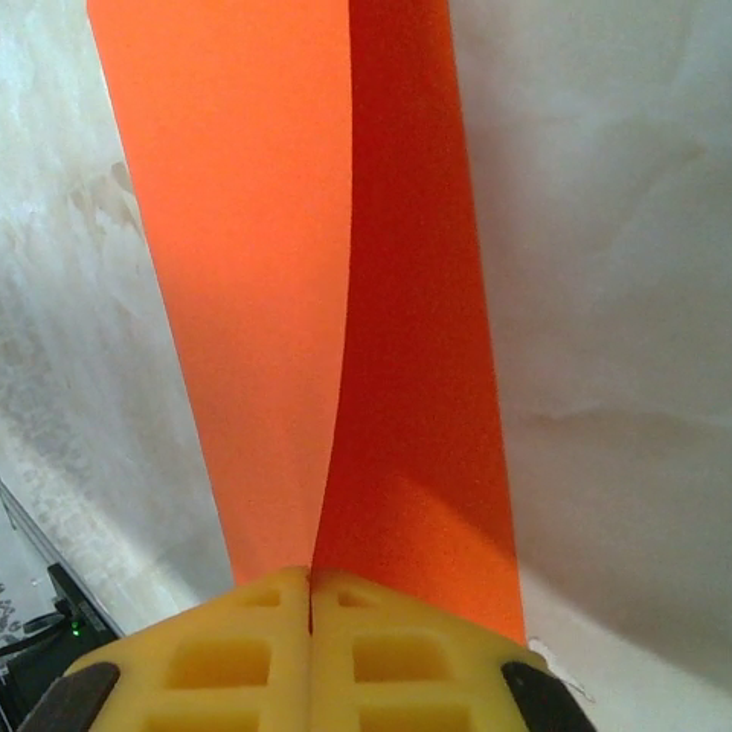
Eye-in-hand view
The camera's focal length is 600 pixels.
### In the tool frame, what is the left/right and up/down move toward the partly orange-red paper sheet at (x=292, y=130)? In mm, please.
left 2 / up 65

### What's the along-axis gap between the gripper tips and the partly orange-red paper sheet at (x=292, y=130)? In mm, please. Number only.
37

